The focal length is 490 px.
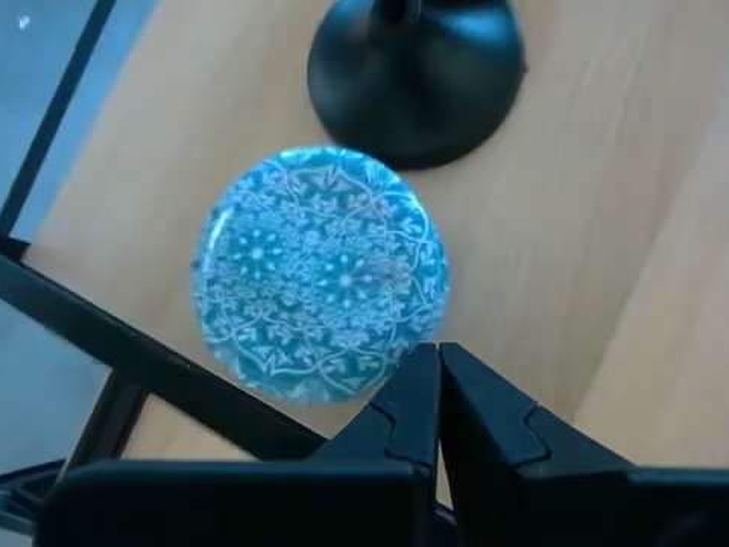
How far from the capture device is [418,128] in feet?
0.474

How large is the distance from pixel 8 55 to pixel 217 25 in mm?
1884

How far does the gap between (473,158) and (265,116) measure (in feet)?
0.237

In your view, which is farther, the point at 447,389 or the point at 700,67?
the point at 700,67

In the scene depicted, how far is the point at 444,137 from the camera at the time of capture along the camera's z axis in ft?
0.477

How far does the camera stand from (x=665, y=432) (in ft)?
0.814

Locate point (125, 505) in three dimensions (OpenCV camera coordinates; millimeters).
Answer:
(-17, 17, 36)

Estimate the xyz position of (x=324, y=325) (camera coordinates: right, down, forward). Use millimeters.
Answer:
(-9, 12, 109)

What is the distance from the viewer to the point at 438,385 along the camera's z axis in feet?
0.265

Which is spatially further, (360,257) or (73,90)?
(73,90)

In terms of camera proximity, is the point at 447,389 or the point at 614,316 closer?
the point at 447,389

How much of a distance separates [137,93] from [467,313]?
5.74 inches

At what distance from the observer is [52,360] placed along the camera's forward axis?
55.00 inches

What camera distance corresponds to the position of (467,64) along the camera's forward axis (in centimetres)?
13.9

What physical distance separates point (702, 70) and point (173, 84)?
0.930 feet

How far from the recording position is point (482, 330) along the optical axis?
0.143 metres

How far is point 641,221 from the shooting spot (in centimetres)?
26.8

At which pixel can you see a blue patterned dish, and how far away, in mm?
[321, 274], 112 mm
